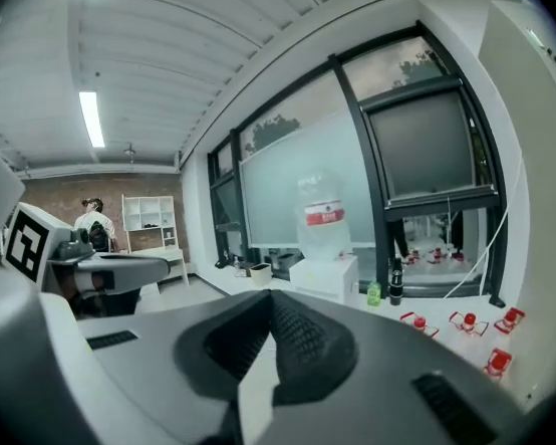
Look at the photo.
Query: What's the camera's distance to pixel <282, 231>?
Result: 68.9 inches
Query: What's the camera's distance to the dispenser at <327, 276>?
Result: 25.7 inches
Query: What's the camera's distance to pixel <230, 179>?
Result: 89.5 inches
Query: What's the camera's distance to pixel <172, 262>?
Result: 112.5 inches
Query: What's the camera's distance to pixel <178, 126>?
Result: 77.5 inches
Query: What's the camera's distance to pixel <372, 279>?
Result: 47.6 inches
